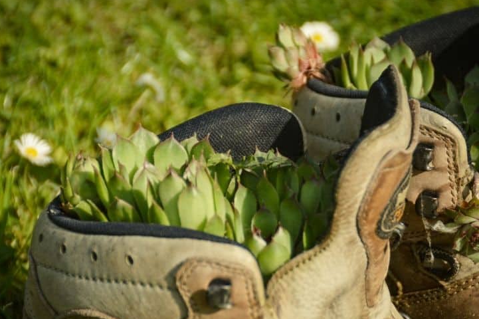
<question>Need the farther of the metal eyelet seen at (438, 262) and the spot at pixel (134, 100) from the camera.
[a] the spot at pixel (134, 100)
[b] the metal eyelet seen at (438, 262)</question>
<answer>a</answer>
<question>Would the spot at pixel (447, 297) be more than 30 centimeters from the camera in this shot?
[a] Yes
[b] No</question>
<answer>a</answer>
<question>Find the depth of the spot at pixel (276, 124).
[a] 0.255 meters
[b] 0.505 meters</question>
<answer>b</answer>
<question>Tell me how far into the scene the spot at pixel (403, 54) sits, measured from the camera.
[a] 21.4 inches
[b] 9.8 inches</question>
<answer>a</answer>
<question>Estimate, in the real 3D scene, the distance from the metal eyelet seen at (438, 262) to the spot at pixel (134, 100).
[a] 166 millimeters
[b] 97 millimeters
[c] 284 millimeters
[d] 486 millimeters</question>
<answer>c</answer>
